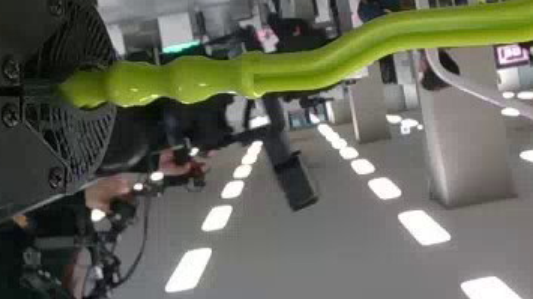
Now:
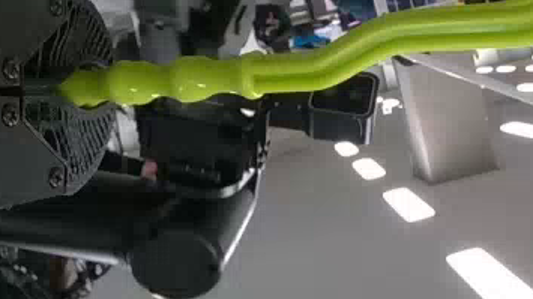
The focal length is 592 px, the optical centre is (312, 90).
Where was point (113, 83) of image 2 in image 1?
moved
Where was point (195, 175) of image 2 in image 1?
moved
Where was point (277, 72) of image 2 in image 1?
moved
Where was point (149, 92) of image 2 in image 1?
moved
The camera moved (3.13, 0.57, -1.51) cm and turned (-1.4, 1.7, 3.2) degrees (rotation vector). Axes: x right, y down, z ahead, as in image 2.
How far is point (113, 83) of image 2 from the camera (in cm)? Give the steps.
Same point in image 1: it moved, so can't triangulate
Depth by eye ≈ 16.3 cm
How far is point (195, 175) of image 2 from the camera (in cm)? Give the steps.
Same point in image 1: it moved, so can't triangulate
Depth by eye ≈ 42.2 cm
